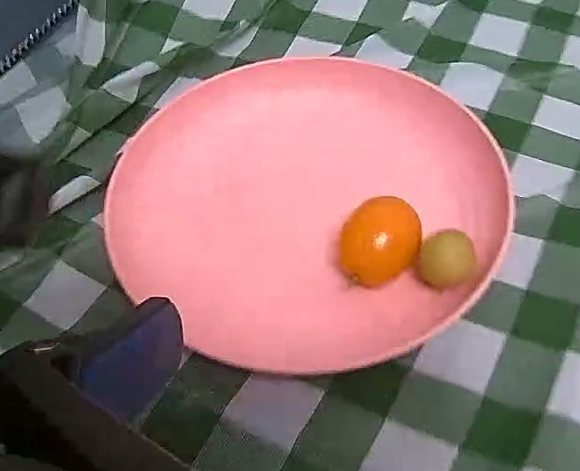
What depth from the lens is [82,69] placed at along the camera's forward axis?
1.269 ft

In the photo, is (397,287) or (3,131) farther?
(3,131)

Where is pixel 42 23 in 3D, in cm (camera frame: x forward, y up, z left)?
(42.0, 13.6, 17.1)

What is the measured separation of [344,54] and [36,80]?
198 mm

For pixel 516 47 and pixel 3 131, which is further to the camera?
pixel 516 47

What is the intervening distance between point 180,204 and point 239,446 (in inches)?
5.22

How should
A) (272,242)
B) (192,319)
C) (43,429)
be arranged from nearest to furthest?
(43,429) → (192,319) → (272,242)

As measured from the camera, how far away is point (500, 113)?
1.261 ft

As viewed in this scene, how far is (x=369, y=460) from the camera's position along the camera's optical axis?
10.49 inches

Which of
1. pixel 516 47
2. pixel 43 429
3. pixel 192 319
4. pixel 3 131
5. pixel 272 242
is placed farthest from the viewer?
pixel 516 47

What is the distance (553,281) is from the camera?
30.4 cm

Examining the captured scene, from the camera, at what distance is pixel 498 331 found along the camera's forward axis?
0.962ft

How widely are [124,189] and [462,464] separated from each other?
8.16 inches

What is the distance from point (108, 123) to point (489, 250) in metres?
0.236

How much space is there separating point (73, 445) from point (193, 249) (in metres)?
0.264

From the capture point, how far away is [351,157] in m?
0.360

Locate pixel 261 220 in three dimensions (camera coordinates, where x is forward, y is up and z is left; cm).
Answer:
(34.4, 0.8, 1.4)

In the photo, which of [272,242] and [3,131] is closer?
[272,242]

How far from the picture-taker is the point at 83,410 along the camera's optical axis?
0.081 metres

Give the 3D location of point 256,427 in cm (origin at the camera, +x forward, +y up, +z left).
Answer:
(28.1, -8.2, 1.6)

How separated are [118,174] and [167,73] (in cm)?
10.5

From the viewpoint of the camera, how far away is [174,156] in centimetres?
36.3

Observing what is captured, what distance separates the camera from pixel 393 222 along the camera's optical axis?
0.299m
